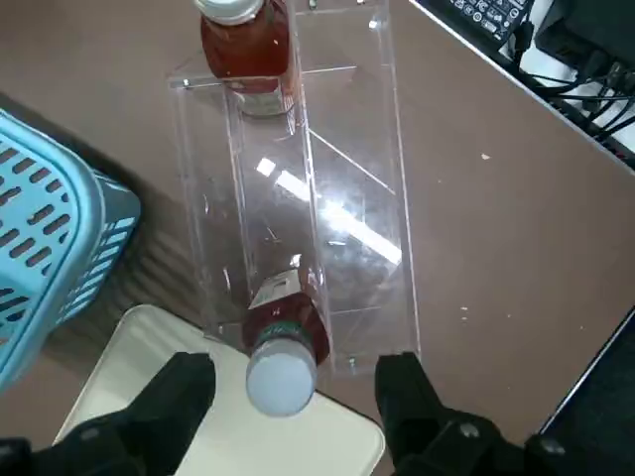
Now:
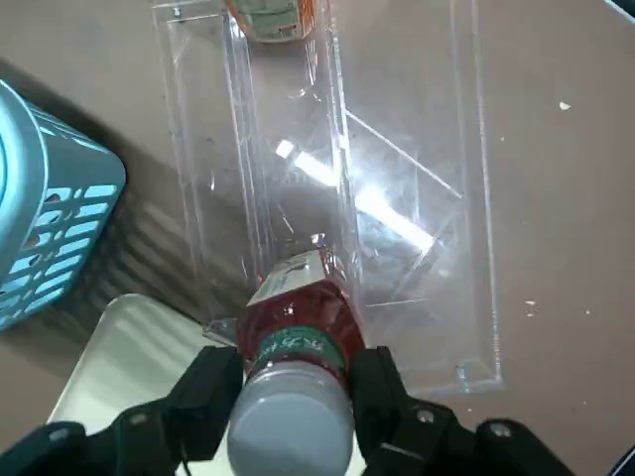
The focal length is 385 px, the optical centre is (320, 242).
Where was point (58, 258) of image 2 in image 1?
[90, 276]
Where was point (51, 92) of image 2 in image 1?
[81, 142]
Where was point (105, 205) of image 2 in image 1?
[125, 233]
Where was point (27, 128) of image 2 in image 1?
[93, 185]
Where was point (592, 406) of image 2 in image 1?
[517, 390]
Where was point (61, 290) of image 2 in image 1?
[87, 301]
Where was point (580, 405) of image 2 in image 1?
[508, 390]
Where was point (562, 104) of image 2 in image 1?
[483, 155]
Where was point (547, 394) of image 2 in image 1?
[482, 382]
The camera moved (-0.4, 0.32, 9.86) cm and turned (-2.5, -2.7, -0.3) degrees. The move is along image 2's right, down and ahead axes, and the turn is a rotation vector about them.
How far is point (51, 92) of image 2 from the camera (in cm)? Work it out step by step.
Match in image 1: (81, 142)
Lens distortion: small
With the camera's turn undone = (81, 142) rotated by (2.5, 2.7, 0.3) degrees = (103, 126)
Shift in x = 103 - 51 = 52 px
Pixels from centre = 103 - 320 = -217 px
Depth = (focal length × move right - pixels from centre × move ahead) / shift = (385 × (-0.4) - (-217) × 9.86) / 52 = (-154 - (-2139.62)) / 52 = 1985.62 / 52 = 38.2 cm
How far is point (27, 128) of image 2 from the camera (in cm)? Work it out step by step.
Match in image 1: (93, 185)
Lens distortion: small
With the camera's turn undone = (93, 185) rotated by (2.5, 2.7, 0.3) degrees = (116, 168)
Shift in x = 116 - 27 = 89 px
Pixels from centre = 116 - 320 = -204 px
Depth = (focal length × move right - pixels from centre × move ahead) / shift = (385 × (-0.4) - (-204) × 9.86) / 89 = (-154 - (-2011.44)) / 89 = 1857.44 / 89 = 20.9 cm
